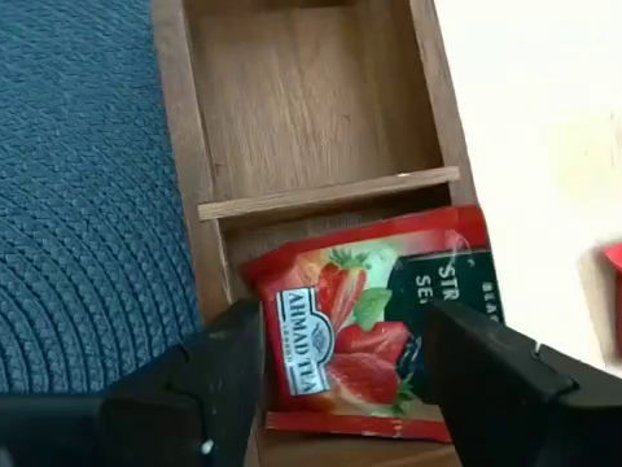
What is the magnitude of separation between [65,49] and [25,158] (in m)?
0.04

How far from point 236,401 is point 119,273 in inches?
3.84

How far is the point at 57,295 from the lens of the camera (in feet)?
0.48

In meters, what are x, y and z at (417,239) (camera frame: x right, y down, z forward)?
(0.035, 0.002, 0.139)

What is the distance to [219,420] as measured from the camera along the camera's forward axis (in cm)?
6.6

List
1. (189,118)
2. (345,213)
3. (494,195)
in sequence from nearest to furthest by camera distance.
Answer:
1. (189,118)
2. (345,213)
3. (494,195)

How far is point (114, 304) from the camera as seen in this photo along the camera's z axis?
151 mm

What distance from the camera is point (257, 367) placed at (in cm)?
9.1

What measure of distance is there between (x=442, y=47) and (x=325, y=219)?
7.3 cm

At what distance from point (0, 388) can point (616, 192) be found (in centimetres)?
28.9

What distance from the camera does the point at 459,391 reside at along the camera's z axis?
83 mm

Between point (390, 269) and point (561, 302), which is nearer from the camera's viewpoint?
point (390, 269)

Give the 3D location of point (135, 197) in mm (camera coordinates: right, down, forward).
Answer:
(-67, -14, 156)

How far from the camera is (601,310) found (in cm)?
20.8

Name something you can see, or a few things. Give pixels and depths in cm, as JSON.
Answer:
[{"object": "red strawberry tea sachet", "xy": [375, 330], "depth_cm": 14.0}]

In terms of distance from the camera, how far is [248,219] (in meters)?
0.14

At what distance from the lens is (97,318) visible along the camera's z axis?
0.487ft

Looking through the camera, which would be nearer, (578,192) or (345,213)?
(345,213)
